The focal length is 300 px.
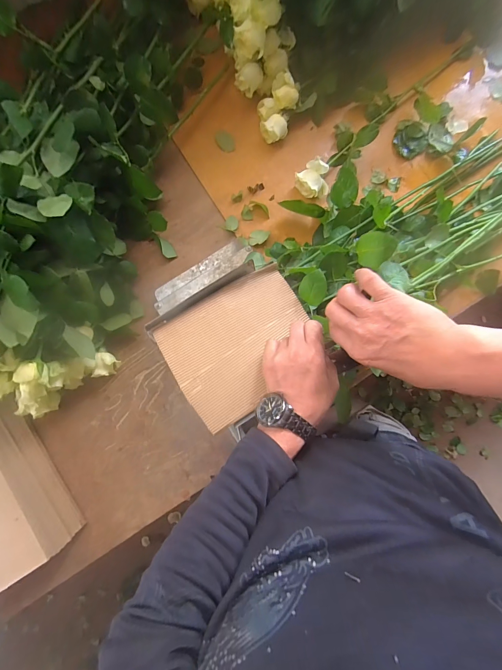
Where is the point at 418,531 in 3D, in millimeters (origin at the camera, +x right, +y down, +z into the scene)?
(131, 154, 239)

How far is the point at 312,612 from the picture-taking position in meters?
0.20

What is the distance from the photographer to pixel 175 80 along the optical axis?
0.62m

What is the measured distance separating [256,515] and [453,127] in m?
0.78

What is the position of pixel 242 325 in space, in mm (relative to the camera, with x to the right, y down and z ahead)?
(-12, -13, 438)

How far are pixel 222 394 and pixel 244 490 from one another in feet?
0.44

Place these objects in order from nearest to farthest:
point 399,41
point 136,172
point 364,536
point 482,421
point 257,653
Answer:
point 257,653 < point 364,536 < point 136,172 < point 399,41 < point 482,421

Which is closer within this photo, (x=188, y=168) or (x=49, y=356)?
(x=49, y=356)

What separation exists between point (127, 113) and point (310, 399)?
605 mm

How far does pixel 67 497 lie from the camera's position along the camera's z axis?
22.11 inches

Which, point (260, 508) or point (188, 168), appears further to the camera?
point (188, 168)

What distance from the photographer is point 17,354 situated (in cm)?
48.3

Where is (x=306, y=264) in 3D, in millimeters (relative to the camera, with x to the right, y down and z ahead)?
(93, -117, 508)

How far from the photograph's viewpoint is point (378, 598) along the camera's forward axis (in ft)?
0.62

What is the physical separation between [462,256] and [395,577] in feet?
1.73

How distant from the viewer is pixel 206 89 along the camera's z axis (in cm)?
61.9

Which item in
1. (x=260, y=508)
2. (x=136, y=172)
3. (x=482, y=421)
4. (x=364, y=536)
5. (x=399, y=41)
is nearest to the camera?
(x=364, y=536)

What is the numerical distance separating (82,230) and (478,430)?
1546 millimetres

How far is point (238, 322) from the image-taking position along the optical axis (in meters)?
0.44

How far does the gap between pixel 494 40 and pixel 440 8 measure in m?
0.16

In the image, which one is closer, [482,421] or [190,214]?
[190,214]

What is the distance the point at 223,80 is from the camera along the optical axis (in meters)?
0.62

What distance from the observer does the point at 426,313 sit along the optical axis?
11.32 inches
